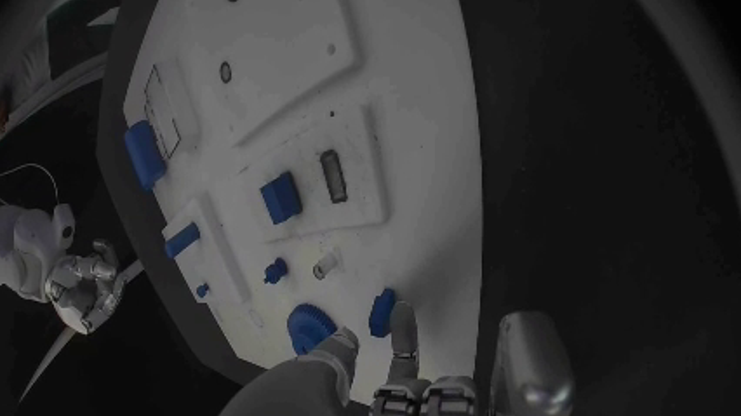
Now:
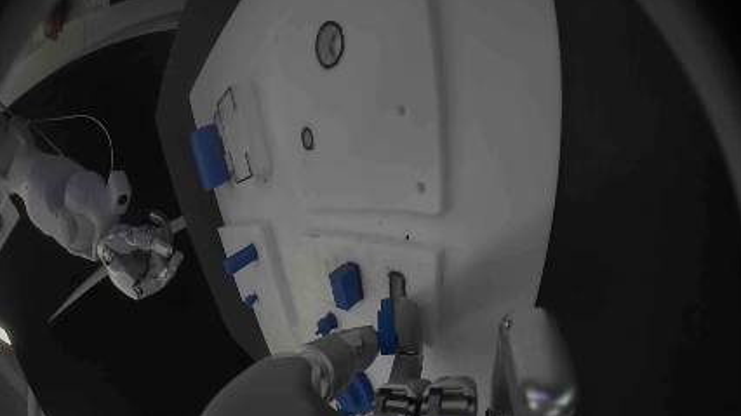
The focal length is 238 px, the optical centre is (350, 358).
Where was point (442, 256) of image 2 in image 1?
[370, 110]
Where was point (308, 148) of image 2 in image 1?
[227, 81]
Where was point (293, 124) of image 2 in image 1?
[212, 69]
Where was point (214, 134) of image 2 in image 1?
[146, 127]
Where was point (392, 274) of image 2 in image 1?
[323, 156]
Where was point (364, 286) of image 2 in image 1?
[300, 192]
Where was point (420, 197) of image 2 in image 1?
[332, 58]
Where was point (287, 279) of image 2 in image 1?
[232, 245]
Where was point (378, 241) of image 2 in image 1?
[303, 131]
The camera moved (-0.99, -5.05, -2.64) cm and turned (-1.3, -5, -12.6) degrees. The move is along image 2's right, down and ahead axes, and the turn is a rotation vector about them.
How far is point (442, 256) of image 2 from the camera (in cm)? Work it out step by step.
Match in image 1: (370, 110)
Lens distortion: too large to triangulate
Depth ≈ 11.5 cm
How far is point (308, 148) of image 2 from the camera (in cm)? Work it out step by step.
Match in image 1: (227, 81)
Lens distortion: too large to triangulate
Depth ≈ 12.9 cm
